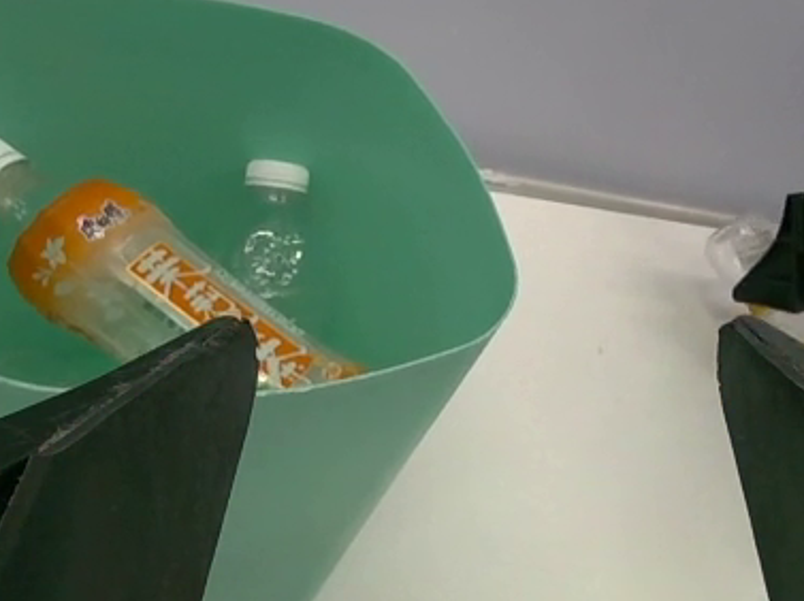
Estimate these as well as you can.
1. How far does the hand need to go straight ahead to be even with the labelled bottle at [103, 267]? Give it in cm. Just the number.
11.6
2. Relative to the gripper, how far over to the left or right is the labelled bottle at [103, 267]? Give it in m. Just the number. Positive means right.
-0.158
